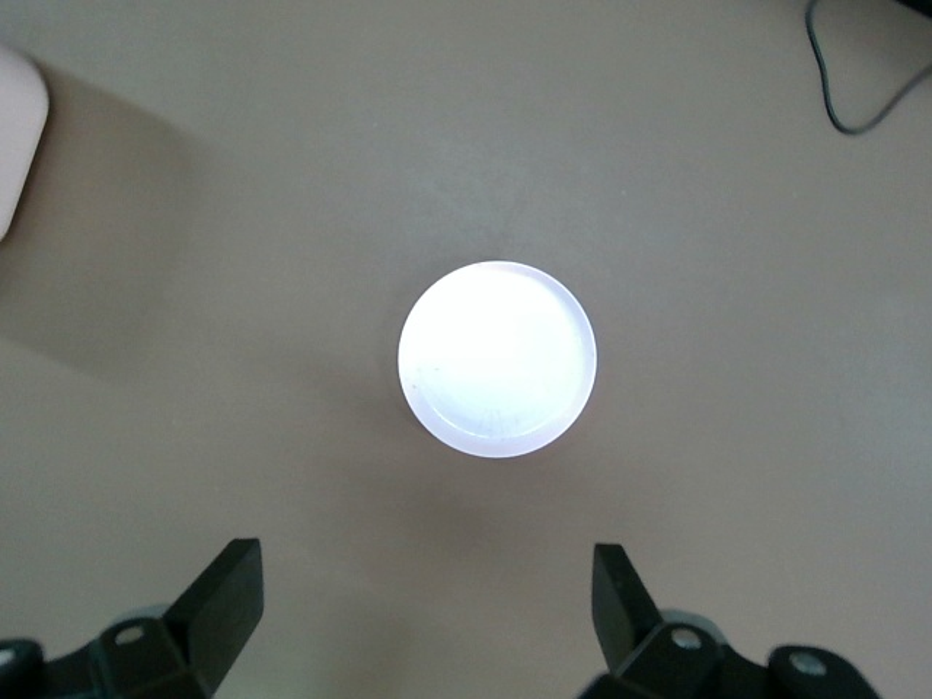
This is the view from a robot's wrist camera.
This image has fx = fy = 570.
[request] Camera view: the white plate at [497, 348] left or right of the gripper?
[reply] Right.
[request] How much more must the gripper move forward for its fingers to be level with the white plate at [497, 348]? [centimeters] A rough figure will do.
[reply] About 38 centimeters.
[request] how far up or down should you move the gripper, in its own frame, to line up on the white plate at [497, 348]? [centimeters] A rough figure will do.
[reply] Up by 2 centimeters.
